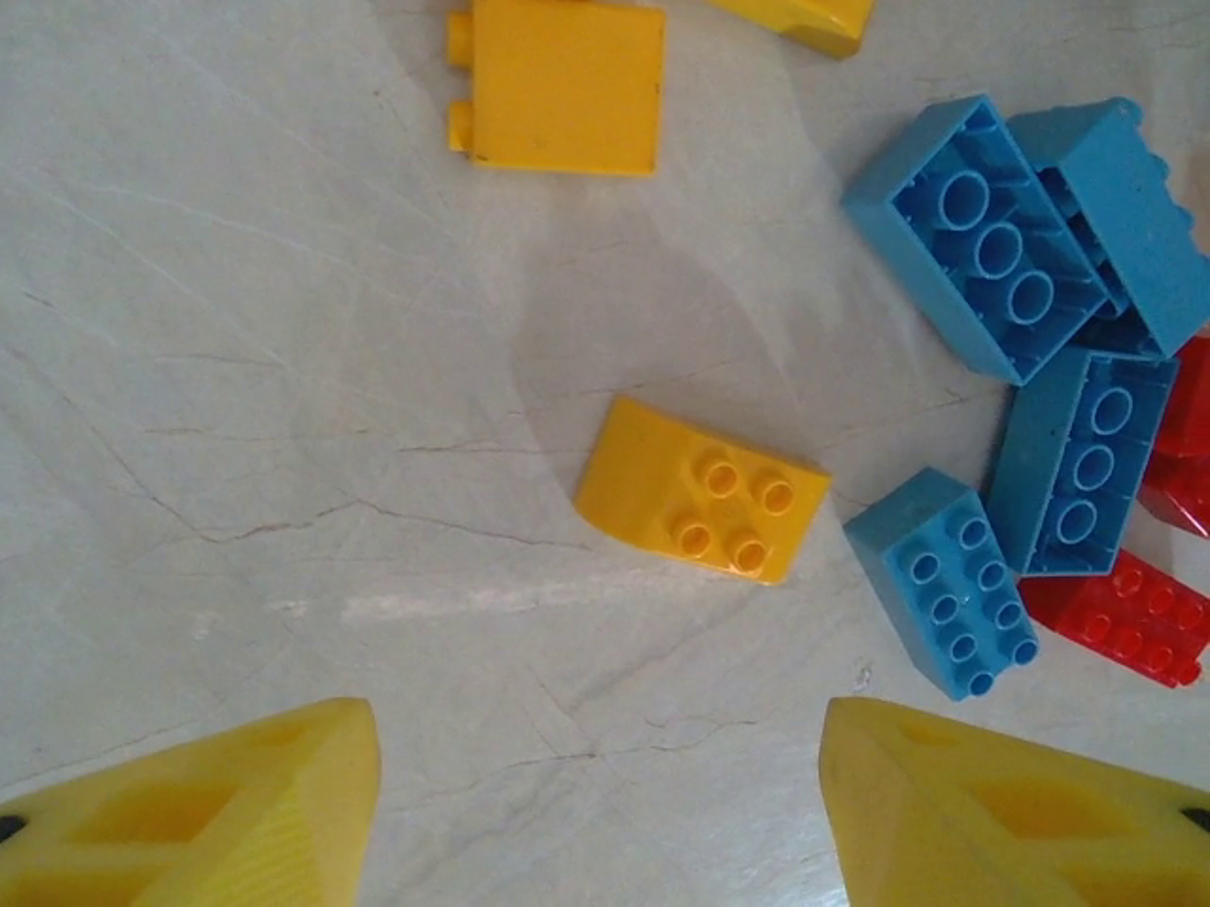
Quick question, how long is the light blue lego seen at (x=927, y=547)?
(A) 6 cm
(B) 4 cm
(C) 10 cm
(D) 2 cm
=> (A)
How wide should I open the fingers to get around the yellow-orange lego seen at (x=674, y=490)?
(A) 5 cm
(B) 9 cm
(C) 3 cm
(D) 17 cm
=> (C)
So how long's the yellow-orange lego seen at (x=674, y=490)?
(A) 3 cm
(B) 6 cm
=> (B)
